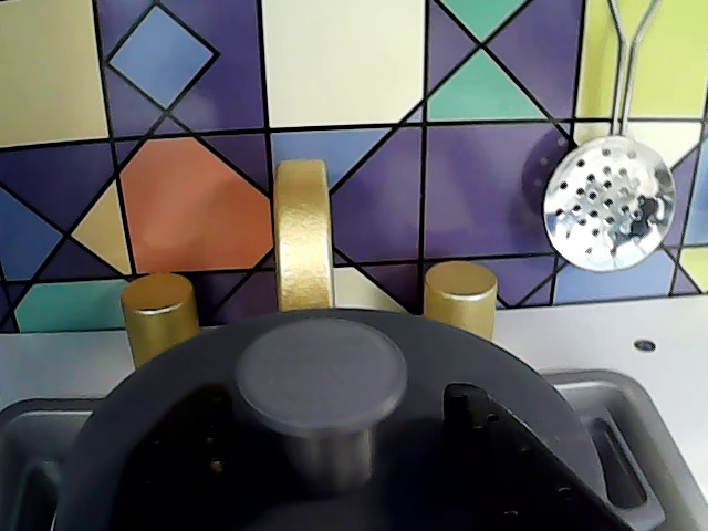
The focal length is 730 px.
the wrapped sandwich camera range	wrapped sandwich not visible
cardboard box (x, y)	not in the image
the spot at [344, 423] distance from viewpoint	100 millimetres
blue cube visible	no
